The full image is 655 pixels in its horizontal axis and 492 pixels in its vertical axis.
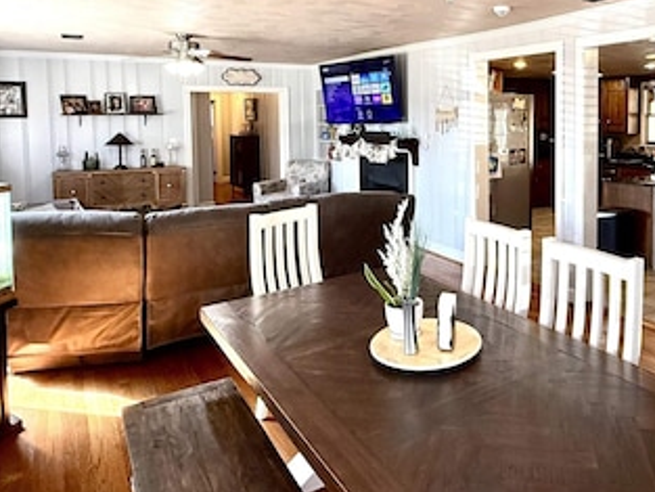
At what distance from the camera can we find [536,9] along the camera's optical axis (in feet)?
12.3

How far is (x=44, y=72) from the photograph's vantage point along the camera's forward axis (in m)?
7.47

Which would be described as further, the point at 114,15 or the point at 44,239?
the point at 114,15

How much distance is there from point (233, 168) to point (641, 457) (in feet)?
34.7

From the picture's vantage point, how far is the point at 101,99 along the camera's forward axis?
25.5 ft

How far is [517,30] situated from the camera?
4.47 metres

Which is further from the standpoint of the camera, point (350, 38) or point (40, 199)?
point (40, 199)

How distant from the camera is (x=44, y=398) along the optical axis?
11.7ft

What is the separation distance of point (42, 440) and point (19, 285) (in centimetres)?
92

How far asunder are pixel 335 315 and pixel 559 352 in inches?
34.8

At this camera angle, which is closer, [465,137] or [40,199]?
[465,137]

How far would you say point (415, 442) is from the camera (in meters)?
1.40

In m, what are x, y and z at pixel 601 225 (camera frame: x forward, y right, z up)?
(4.87, 2.59, 0.18)

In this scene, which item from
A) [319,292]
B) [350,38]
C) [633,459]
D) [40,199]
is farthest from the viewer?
[40,199]

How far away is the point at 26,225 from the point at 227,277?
1.12 meters

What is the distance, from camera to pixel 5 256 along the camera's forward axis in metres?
3.00

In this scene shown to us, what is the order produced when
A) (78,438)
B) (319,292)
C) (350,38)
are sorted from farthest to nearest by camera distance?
(350,38), (78,438), (319,292)

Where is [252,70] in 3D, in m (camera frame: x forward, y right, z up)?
(8.08, -1.03, 2.57)

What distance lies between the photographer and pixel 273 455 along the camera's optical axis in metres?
2.00

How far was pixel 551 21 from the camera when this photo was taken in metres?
4.06

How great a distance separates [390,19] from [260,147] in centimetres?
626

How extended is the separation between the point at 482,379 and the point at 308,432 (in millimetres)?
512

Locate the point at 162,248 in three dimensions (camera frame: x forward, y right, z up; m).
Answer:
(3.66, -0.93, 0.03)
